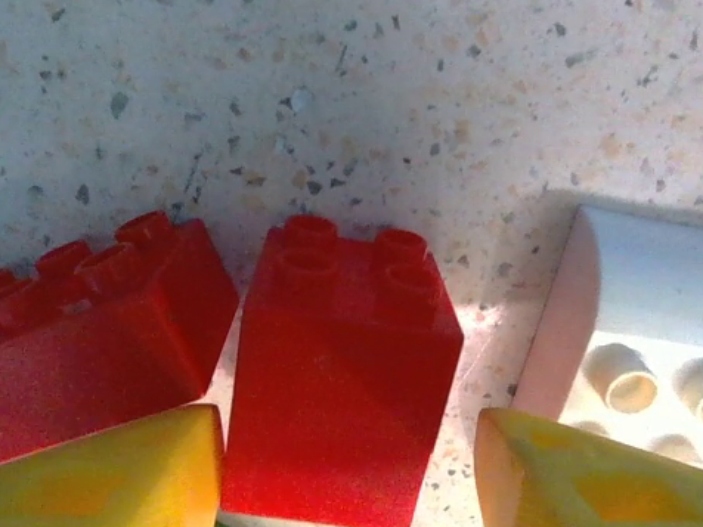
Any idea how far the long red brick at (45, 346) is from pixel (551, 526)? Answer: 6.9 centimetres
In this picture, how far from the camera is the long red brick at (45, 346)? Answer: 8.1 centimetres
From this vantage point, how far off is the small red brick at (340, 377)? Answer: 8.4 centimetres
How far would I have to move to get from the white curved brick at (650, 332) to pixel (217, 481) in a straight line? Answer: 7.5 centimetres
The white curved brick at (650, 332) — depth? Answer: 9.7 centimetres
